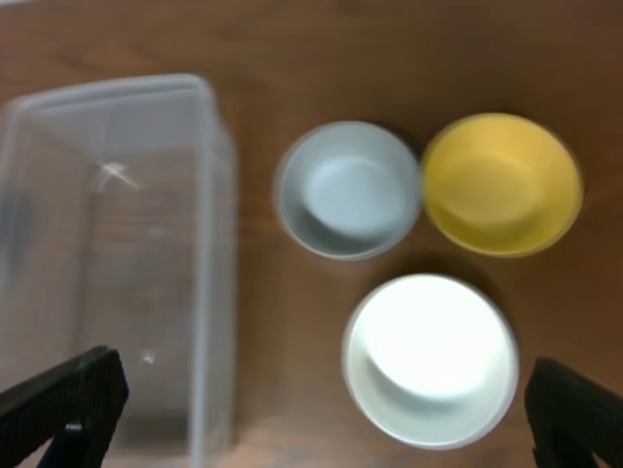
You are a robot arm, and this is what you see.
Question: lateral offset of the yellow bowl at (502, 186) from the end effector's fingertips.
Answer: Right 15.9 cm.

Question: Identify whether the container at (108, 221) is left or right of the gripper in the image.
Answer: Left.

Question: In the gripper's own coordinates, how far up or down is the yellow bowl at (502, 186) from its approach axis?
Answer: Down 4.5 cm.

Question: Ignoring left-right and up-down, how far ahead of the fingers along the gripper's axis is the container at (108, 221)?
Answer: 31.6 cm.

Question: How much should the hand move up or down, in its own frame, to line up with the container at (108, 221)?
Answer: Down 9.5 cm.

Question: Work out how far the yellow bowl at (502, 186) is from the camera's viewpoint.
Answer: 36.9 cm.

